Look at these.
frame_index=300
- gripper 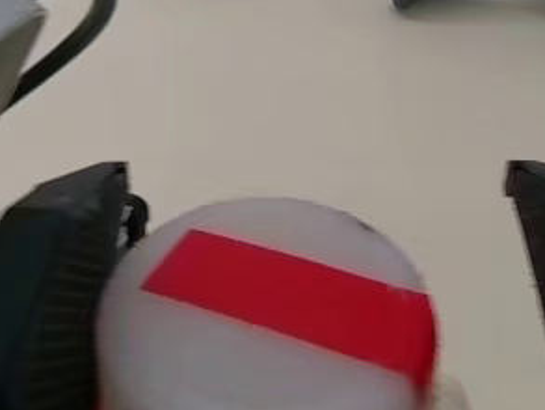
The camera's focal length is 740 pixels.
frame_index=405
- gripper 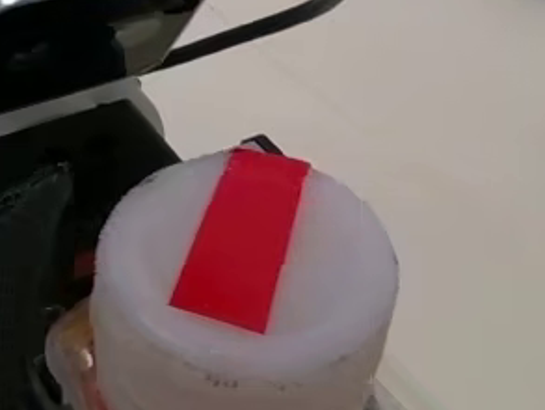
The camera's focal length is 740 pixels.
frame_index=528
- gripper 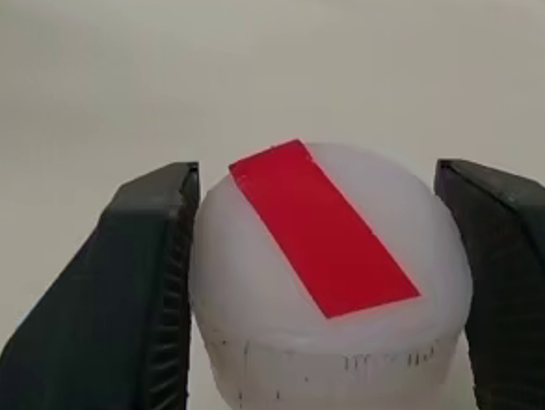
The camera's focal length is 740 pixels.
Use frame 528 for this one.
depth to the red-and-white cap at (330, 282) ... 0.079 m
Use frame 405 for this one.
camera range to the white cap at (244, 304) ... 0.085 m
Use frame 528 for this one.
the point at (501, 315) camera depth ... 0.078 m
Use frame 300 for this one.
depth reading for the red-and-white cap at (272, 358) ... 0.081 m
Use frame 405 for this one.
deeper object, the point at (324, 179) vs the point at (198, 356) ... the point at (324, 179)
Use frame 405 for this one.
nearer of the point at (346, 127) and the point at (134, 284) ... the point at (134, 284)
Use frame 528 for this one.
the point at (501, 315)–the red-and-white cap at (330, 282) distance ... 0.018 m
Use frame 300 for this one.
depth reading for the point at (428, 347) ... 0.084 m
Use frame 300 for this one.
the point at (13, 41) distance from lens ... 0.095 m
